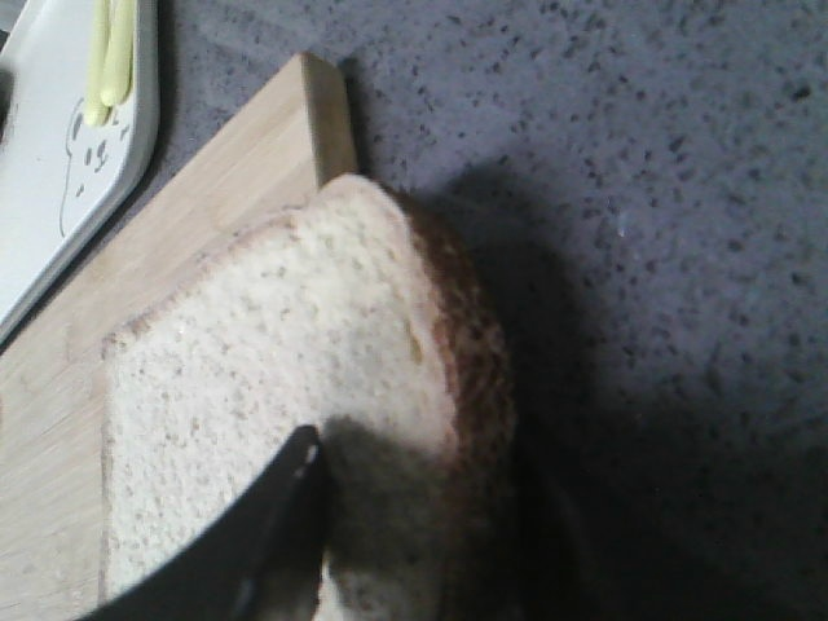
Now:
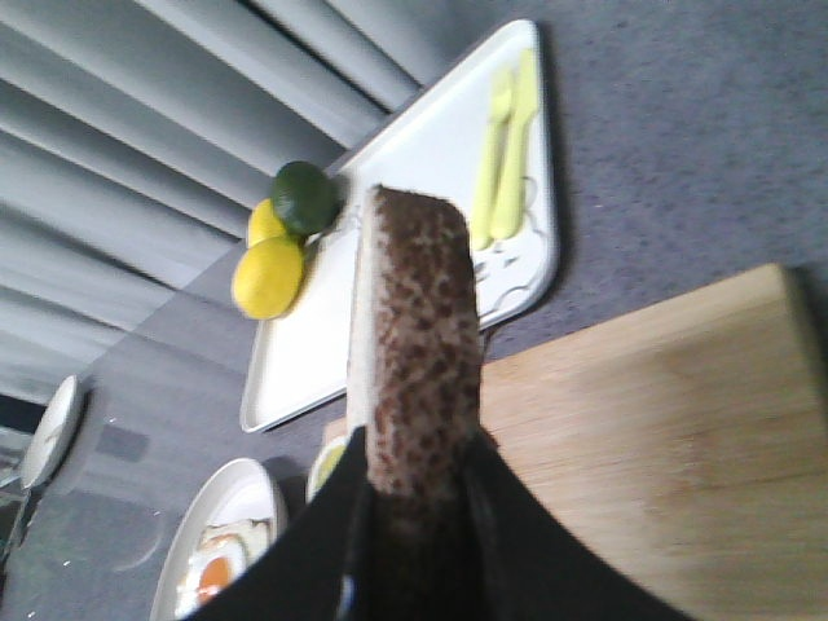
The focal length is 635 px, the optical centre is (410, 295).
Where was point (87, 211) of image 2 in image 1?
out of view
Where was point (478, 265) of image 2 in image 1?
[100, 146]
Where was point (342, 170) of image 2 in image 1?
[1, 60]
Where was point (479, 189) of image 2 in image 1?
[92, 52]
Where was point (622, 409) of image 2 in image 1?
[180, 289]
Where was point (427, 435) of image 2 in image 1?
moved
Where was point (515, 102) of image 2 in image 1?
out of view
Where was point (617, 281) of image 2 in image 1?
[208, 127]
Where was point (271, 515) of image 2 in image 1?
out of view
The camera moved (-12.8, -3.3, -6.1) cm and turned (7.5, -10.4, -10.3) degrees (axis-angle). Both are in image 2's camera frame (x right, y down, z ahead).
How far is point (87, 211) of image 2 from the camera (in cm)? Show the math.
Same point in image 1: out of view, so can't triangulate
Depth ≈ 83.3 cm
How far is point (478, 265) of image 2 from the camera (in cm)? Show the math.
Same point in image 1: (100, 146)
Lens distortion: small
With the camera's turn undone = (100, 146) rotated by (-7.5, 10.4, 10.3) degrees = (259, 200)
Shift in x = 259 - 478 = -219 px
Pixels from centre = 259 - 410 = -151 px
Depth = (focal length × move right - pixels from centre × move ahead) / shift = (635 × (-12.8) - (-151) × (-6.1)) / (-219) = (-8128 - 921.1) / (-219) = -9049.1 / (-219) = 41.3 cm
